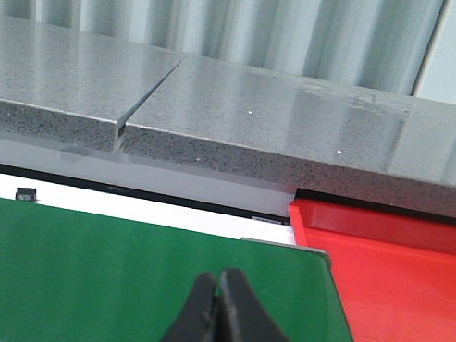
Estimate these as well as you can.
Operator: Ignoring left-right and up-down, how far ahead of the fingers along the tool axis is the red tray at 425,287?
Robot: 325 mm
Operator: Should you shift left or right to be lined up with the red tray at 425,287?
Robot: right
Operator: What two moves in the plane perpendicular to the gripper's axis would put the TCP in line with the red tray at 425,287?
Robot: 219 mm to the right, 208 mm down
